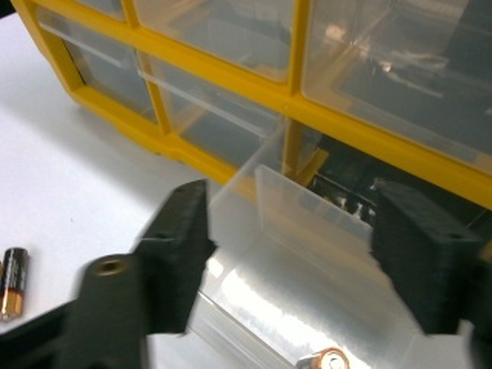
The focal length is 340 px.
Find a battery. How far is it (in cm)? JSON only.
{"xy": [17, 257], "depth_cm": 23.5}
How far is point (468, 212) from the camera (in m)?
0.163
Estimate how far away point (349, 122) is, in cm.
16.3
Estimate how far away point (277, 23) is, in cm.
15.3
